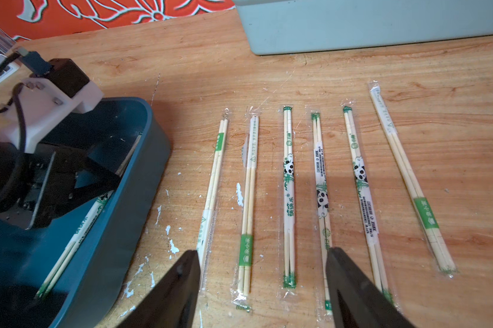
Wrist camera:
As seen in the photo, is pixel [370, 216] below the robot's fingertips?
No.

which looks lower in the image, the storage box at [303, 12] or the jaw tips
The jaw tips are lower in the image.

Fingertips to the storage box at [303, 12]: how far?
It's 29.3 cm.

